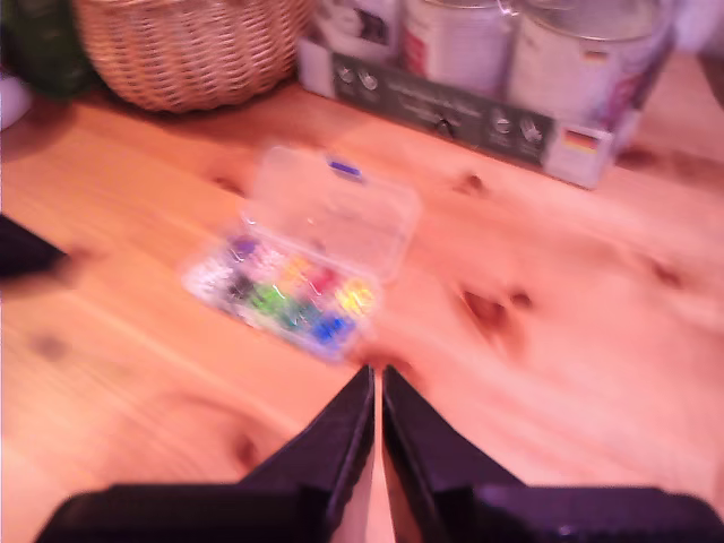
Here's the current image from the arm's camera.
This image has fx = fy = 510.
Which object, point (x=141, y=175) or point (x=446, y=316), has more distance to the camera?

point (x=141, y=175)

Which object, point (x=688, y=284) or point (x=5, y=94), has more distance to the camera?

point (x=5, y=94)

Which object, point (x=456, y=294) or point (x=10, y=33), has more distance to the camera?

point (x=10, y=33)

